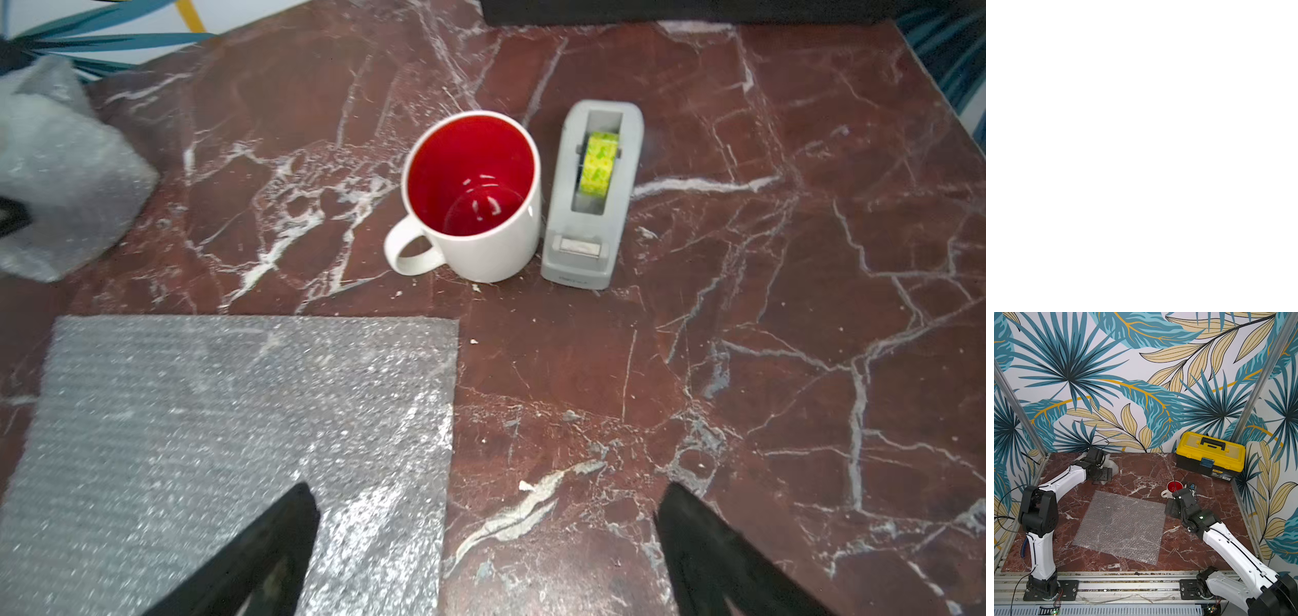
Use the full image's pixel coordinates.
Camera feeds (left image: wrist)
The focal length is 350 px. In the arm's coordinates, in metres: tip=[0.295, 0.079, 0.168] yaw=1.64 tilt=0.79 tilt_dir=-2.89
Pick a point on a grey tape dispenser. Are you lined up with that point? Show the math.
Grey tape dispenser: pixel (579, 250)
Where the gripper would land if it went straight down: (524, 454)
Error right in the picture ≈ 0.041 m
Error up in the picture ≈ 0.120 m
Picture right, in the arm's axes = (cos(yaw), sin(yaw)) = (cos(1.64), sin(1.64)) = (-0.069, 0.998)
Picture up, in the arm's axes = (-sin(yaw), cos(yaw)) = (-0.998, -0.069)
Move = error right × picture right + error up × picture up = 0.041 × (-0.069, 0.998) + 0.120 × (-0.998, -0.069) = (-0.123, 0.033) m
Goal = tip + move = (0.295, 0.079) + (-0.123, 0.033) = (0.172, 0.112) m
Distance to move = √((-0.123)² + 0.033²) = 0.127 m
Lined up (within 0.02 m)? 0.127 ≥ 0.02, so no
